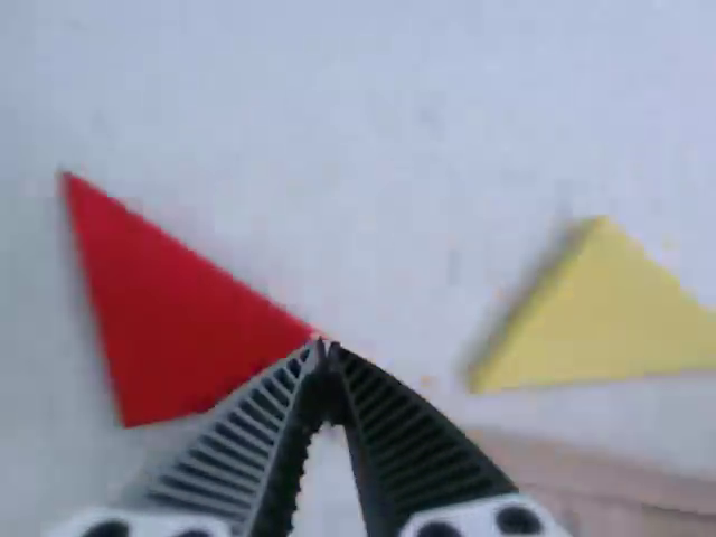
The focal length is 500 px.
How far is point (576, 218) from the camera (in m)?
0.159
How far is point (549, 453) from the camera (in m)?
0.145
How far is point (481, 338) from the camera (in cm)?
15.1
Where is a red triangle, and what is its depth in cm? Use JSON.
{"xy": [169, 314], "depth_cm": 13.4}
